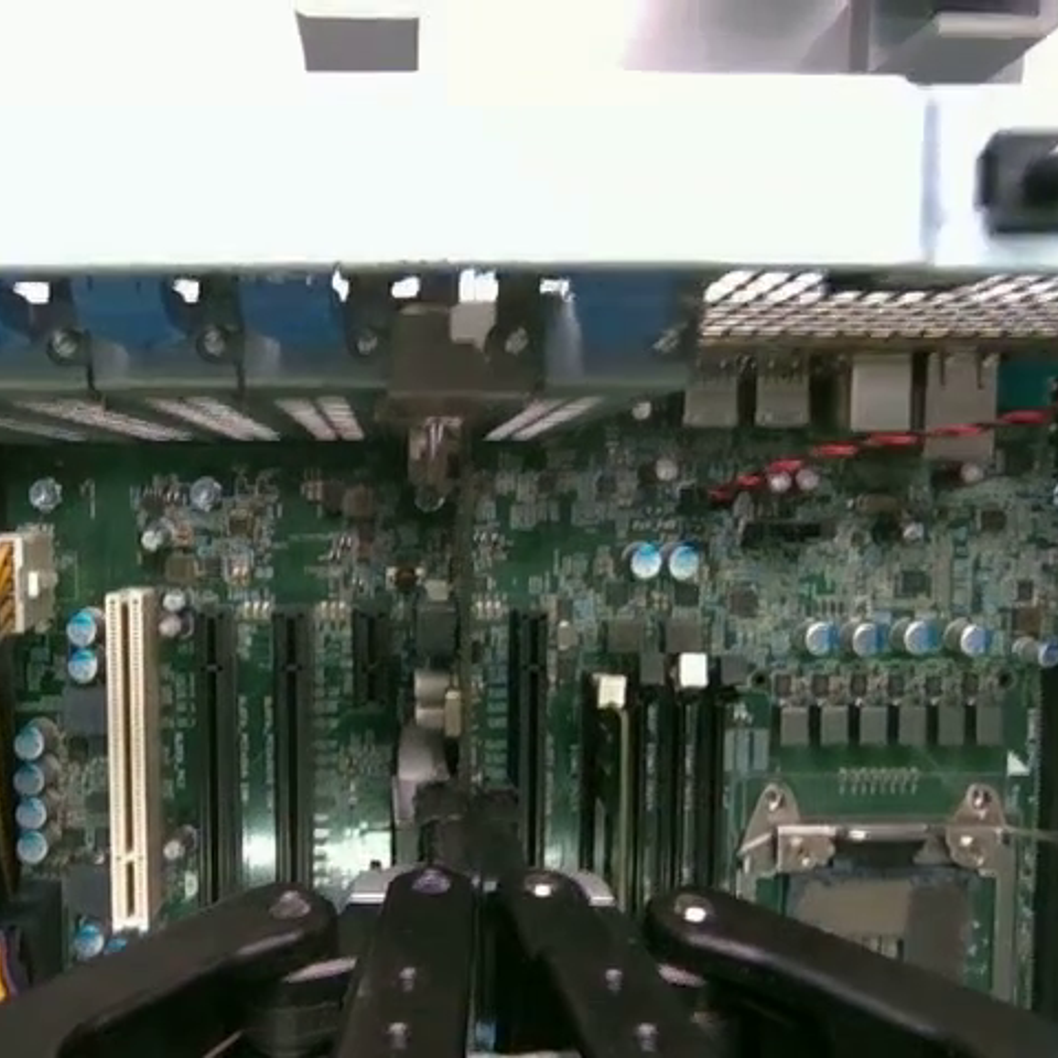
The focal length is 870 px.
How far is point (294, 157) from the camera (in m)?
0.075
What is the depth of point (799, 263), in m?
0.078
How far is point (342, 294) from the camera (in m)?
0.114
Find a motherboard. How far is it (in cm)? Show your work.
Location: (743, 660)
Edge pixels: (13, 666), (1037, 712)
Span in the image = sqrt((1037 - 13)^2 + (712 - 666)^2) = 1025 px
True span: about 27.3 cm
Depth = focal length * true span / span in the image = 870 * 27.3 / 1025 = 23.2 cm
